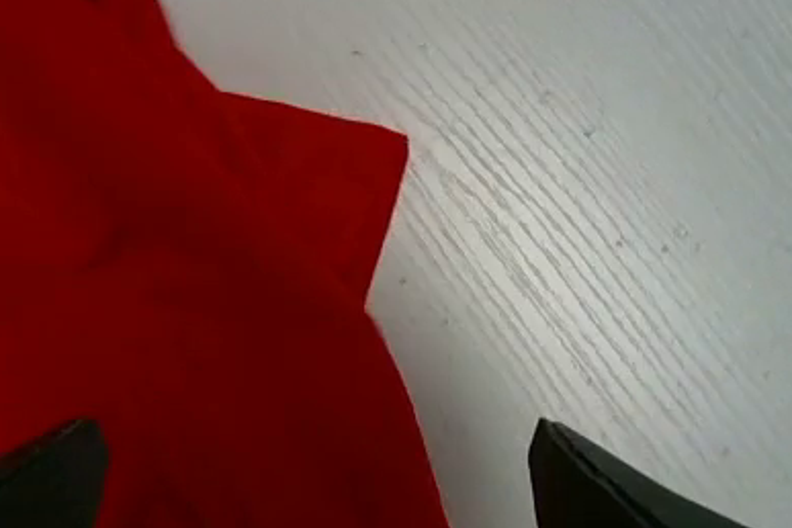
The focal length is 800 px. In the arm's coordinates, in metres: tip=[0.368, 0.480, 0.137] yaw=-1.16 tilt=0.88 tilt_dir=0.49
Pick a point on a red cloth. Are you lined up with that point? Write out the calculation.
Red cloth: pixel (152, 250)
Going straight down, the gripper lands at: (357, 401)
Gap right in the image ≈ -0.066 m
Gap up in the image ≈ 0.046 m
Image right, in the arm's axes = (cos(yaw), sin(yaw)) = (cos(-1.16), sin(-1.16)) = (0.399, -0.917)
Image up, in the arm's axes = (-sin(yaw), cos(yaw)) = (0.917, 0.399)
Move = gap right × image right + gap up × image up = -0.066 × (0.399, -0.917) + 0.046 × (0.917, 0.399) = (0.016, 0.079) m
Target = tip + move = (0.368, 0.480) + (0.016, 0.079) = (0.384, 0.559) m
Length of the move = √(0.016² + 0.079²) = 0.081 m
Lined up (within 0.02 m)? 0.081 ≥ 0.02, so no
